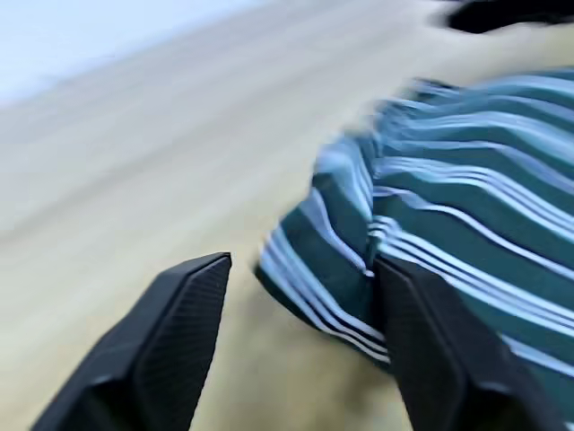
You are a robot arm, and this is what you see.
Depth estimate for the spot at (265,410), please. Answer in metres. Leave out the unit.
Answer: 0.112
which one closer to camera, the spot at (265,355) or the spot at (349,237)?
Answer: spot at (349,237)
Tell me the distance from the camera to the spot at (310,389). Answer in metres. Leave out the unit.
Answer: 0.114
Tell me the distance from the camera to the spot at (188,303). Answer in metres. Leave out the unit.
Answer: 0.068
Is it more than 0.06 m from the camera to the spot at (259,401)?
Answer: Yes
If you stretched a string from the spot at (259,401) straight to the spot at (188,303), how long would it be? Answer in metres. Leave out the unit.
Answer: 0.072
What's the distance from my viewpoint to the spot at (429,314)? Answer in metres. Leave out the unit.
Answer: 0.061
